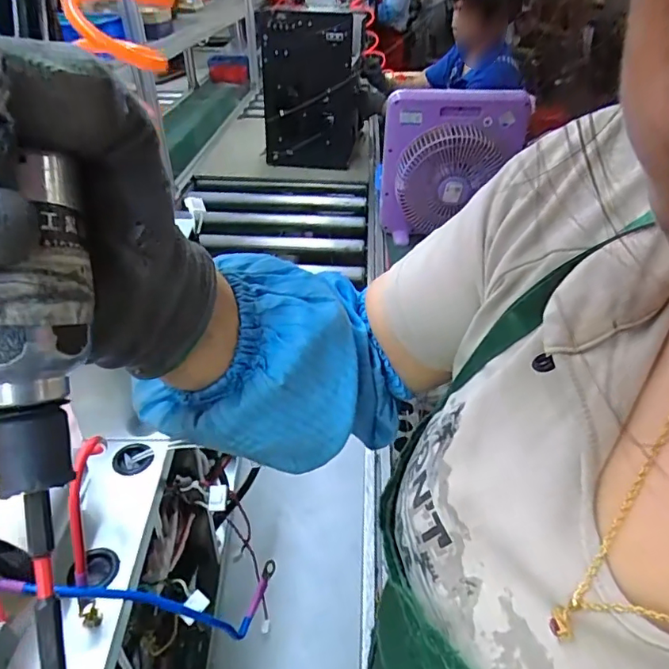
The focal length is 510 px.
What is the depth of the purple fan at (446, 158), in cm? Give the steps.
Edges: (405, 89), (405, 245)
True size ~ 36.5 cm
Apparent size = 245 - 89 = 156 px
Distance = focal length * true size / apparent size = 510 * 36.5 / 156 = 119.3 cm
